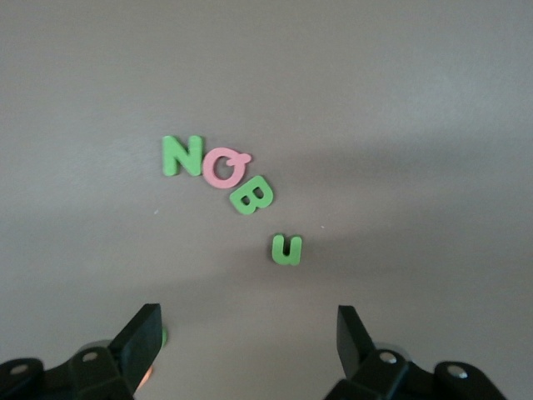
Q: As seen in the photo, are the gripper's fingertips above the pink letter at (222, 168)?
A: No.
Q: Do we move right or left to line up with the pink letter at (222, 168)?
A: Left!
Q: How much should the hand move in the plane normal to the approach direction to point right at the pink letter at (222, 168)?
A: Move the gripper 3 centimeters left and 8 centimeters up.
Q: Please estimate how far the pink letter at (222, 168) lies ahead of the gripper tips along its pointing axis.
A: 10 centimeters more.
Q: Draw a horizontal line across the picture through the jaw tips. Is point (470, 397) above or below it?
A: Point (470, 397) appears below the jaw tips in the picture.
